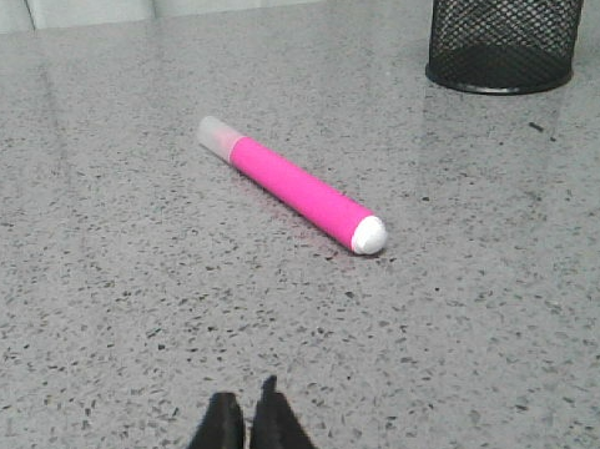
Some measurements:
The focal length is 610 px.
Query: Width of the pen located at (291, 188) please. Measure in cm. Number only.
Result: 1.6
Query: Need depth of the pen located at (291, 188) from the camera. Measure in cm. Number only.
Result: 25.7
